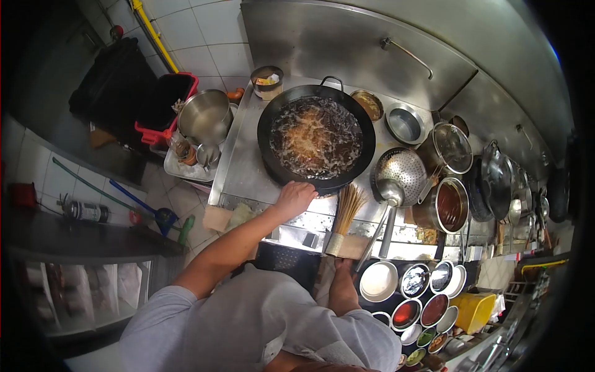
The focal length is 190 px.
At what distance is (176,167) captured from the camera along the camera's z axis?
0.866 m

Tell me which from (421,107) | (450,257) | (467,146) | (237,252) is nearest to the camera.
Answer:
(237,252)

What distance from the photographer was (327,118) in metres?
0.738

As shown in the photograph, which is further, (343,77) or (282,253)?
(282,253)

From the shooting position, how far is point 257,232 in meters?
0.454

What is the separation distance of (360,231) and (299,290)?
44.2 centimetres

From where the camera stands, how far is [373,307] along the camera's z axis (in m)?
0.591

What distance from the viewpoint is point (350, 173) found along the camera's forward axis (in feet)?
2.189

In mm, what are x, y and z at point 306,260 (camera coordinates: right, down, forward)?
(131, 637, 1354)

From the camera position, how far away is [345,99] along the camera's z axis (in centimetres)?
72.7

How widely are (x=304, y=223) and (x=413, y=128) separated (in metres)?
0.775

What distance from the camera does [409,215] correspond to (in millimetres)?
744

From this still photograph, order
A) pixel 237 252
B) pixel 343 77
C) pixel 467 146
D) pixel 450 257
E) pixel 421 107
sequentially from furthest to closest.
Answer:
pixel 343 77, pixel 421 107, pixel 450 257, pixel 467 146, pixel 237 252

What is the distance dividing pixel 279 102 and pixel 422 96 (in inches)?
34.06

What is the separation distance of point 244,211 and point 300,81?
0.752 m

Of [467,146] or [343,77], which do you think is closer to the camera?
[467,146]

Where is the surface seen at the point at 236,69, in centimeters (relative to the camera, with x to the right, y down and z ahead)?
(-33.5, -68.5, 104.4)

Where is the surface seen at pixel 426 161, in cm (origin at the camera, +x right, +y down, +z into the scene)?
(59.4, -6.8, 66.8)

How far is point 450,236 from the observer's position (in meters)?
0.690

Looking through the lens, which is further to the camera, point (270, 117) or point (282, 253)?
point (282, 253)

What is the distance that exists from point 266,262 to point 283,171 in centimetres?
92.8

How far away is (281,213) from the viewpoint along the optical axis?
0.488 m

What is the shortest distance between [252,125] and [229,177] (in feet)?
0.906
